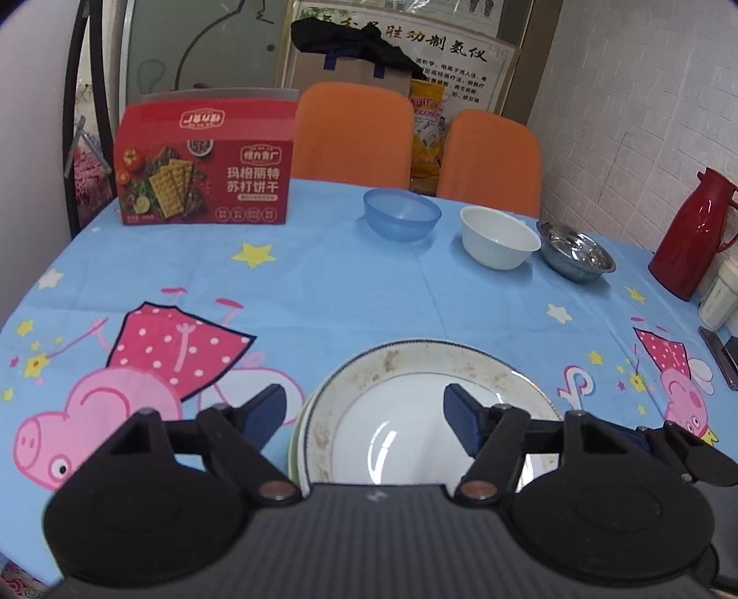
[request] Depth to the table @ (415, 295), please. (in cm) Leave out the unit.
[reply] 34.9
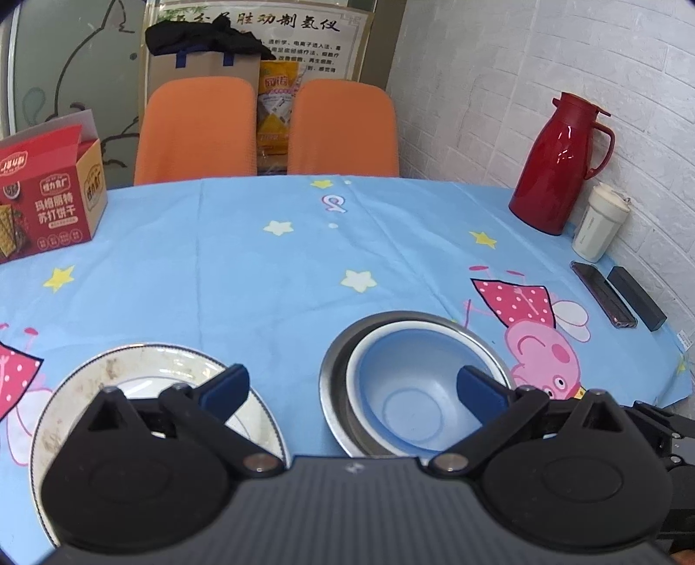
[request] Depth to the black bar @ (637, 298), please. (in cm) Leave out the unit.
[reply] 41.9
